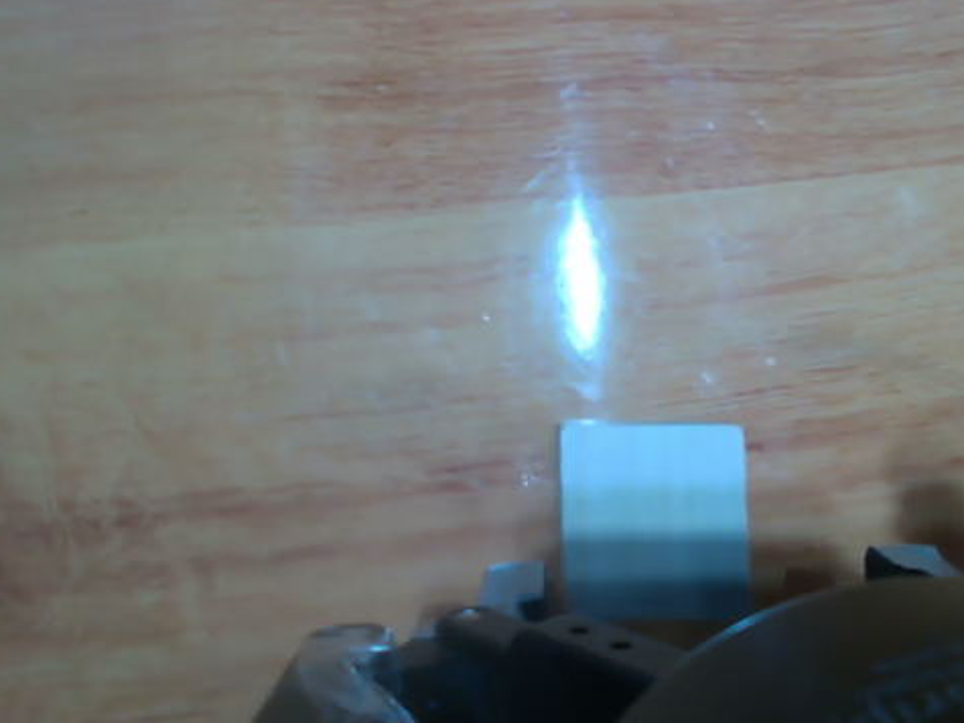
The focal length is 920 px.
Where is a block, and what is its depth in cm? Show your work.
Location: (652, 514)
Edge pixels: (654, 425), (654, 620)
Span in pixels = 620 - 425 = 195 px
True span ≈ 6.0 cm
Distance from the camera = focal length × true span / span in pixels = 920 × 6.0 / 195 = 28.3 cm
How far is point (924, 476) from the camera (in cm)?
28.6
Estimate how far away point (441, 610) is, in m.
0.29
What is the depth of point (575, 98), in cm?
29.8
